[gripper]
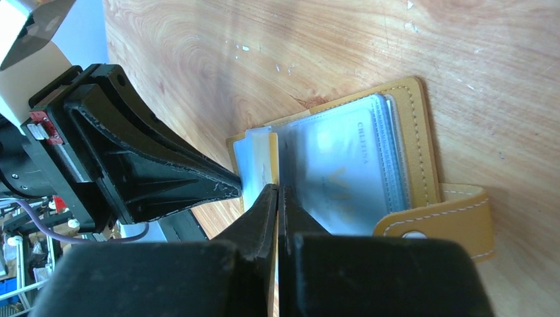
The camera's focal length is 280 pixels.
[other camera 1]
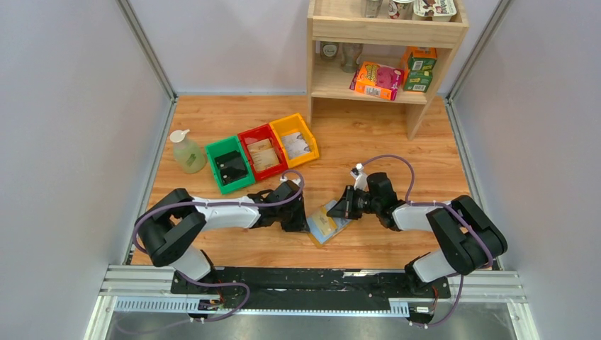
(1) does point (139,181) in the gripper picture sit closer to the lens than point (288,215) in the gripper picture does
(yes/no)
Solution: no
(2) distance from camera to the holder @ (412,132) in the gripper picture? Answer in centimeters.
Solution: 10.9 centimetres
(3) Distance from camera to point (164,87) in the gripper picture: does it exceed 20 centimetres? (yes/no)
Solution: yes
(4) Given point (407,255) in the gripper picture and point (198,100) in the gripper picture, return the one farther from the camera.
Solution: point (198,100) in the gripper picture
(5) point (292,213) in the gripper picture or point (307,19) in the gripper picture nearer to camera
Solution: point (292,213) in the gripper picture
